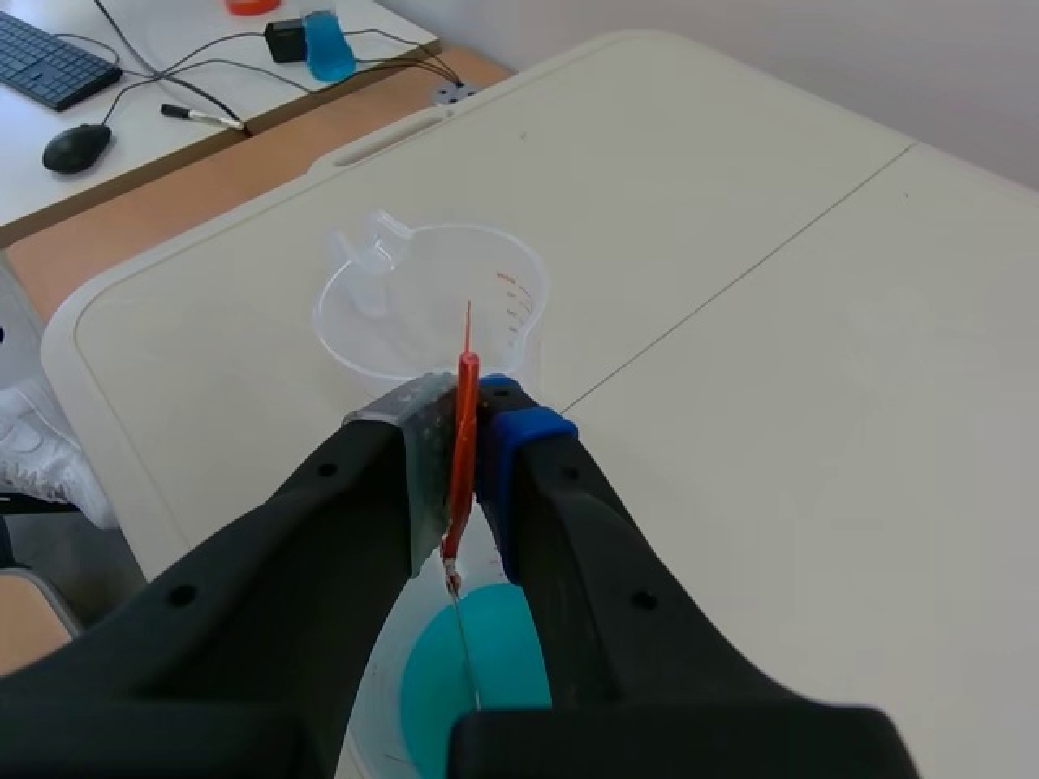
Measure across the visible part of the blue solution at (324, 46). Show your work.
Physical size ≈ 5.9 cm
Edge pixels: (307, 48), (348, 44)
Size in pixels = √((348 − 307)² + (48 − 44)²) = 41 px
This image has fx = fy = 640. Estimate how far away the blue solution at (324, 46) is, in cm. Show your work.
Distance from the camera = focal length × physical size ÷ size in pixels = 640 × 5.9 ÷ 41 = 92.1 cm
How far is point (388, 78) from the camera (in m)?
0.955
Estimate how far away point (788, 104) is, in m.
0.490
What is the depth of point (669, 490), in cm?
30.3
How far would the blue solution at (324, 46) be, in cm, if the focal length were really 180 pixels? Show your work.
Distance from the camera = focal length × physical size ÷ size in pixels = 180 × 5.9 ÷ 41 = 25.9 cm
